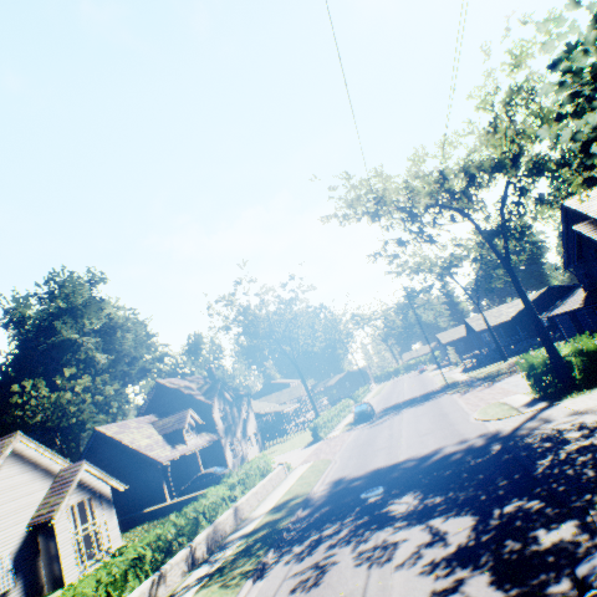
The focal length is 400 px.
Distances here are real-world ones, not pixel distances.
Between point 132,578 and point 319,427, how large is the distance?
26.8 metres

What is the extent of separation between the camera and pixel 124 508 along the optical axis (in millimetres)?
31367

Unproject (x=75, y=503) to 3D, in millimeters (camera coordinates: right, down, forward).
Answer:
(-12078, 11012, 21220)

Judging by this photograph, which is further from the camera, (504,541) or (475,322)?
(475,322)

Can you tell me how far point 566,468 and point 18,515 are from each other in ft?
77.5

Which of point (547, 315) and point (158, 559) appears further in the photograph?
point (547, 315)

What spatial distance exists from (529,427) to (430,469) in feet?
15.5

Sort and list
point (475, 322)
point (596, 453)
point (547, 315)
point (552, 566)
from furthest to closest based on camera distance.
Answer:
point (475, 322) > point (547, 315) > point (596, 453) > point (552, 566)

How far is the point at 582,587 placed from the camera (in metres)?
5.68

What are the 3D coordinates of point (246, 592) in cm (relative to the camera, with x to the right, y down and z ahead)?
(-150, 838, 1144)

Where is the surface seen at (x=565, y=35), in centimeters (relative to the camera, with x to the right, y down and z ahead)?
(361, -358, 548)

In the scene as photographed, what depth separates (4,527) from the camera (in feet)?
60.9

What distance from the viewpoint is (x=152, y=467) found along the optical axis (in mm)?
31249

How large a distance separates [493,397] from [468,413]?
3456mm

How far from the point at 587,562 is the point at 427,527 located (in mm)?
6015

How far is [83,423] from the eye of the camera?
2381 inches

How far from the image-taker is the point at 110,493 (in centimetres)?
2363

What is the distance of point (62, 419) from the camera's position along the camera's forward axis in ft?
179

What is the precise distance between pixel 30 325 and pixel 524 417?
248 feet

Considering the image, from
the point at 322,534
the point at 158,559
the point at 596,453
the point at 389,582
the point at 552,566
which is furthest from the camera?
the point at 158,559

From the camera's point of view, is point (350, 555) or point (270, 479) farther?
point (270, 479)

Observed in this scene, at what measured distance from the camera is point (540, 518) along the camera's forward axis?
977 centimetres

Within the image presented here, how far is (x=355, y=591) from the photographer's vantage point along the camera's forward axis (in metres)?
9.47
